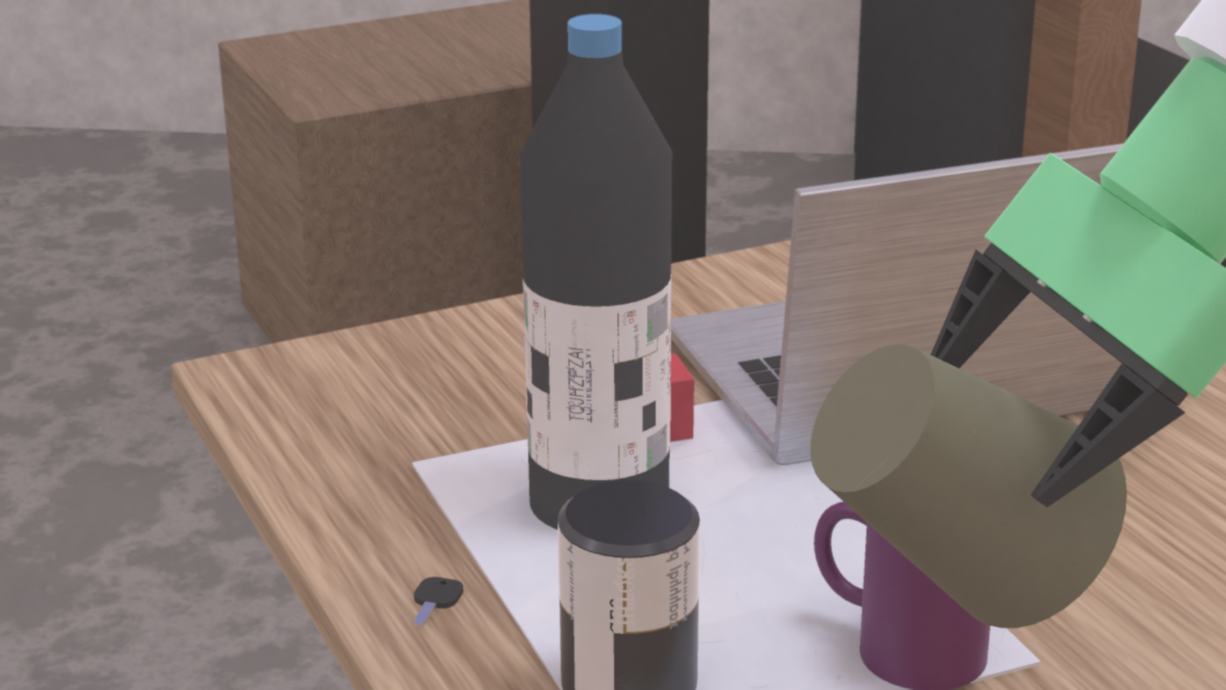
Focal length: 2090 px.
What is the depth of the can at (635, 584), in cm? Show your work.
Real size ≈ 7.2 cm
Edges: (559, 584), (698, 584)
Size in pixels = 698 − 559 = 139 px
Depth = focal length × real size / size in pixels = 2090 × 7.2 / 139 = 108.3 cm
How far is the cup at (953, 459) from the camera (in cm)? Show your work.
Real size ≈ 12.4 cm
Edges: (847, 369), (1094, 579)
Size in pixels = √((1094 − 847)² + (579 − 369)²) = 324 px
Depth = focal length × real size / size in pixels = 2090 × 12.4 / 324 = 80.0 cm
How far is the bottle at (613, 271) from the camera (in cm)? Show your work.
Real size ≈ 8.6 cm
Edges: (523, 271), (670, 271)
Size in pixels = 670 − 523 = 147 px
Depth = focal length × real size / size in pixels = 2090 × 8.6 / 147 = 122.3 cm
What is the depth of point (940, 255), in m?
1.298
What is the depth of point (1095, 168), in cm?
130.3
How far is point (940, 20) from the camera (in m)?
2.828
